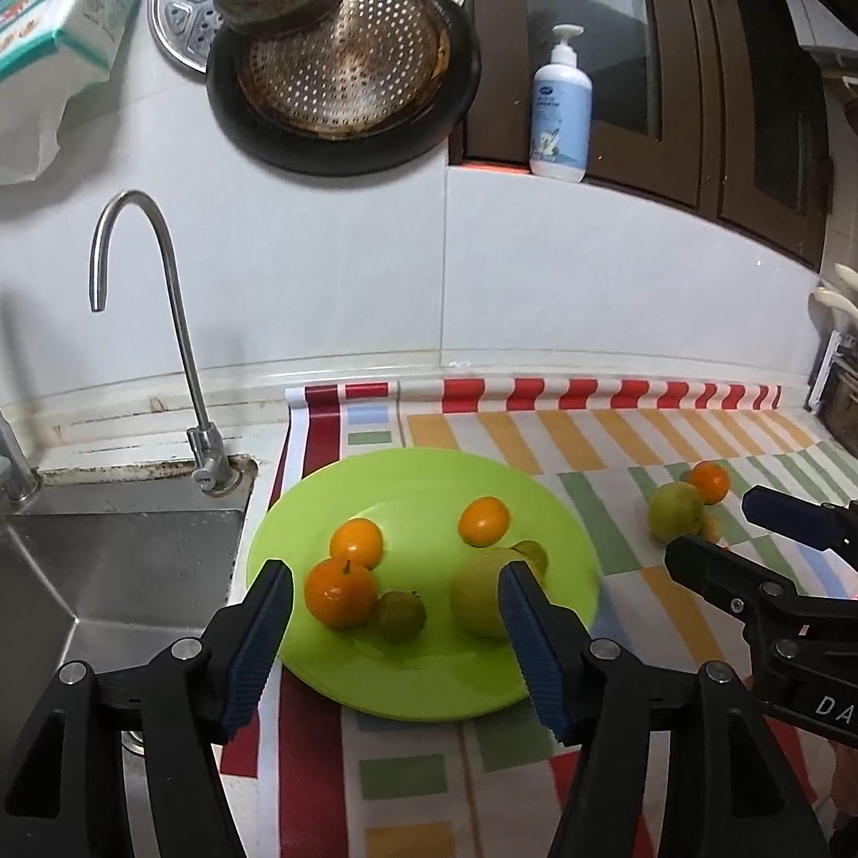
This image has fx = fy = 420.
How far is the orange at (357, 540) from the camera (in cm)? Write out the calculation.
Physical span: about 3.1 cm
Opposite edges: (334, 533), (382, 548)
Span in the image = sqrt((382 - 334)^2 + (548 - 533)^2) = 50 px
Depth = focal length * physical span / span in the image = 420 * 3.1 / 50 = 26.0 cm
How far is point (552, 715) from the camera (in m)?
0.068
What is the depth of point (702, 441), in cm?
38.9
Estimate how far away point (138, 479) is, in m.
0.365
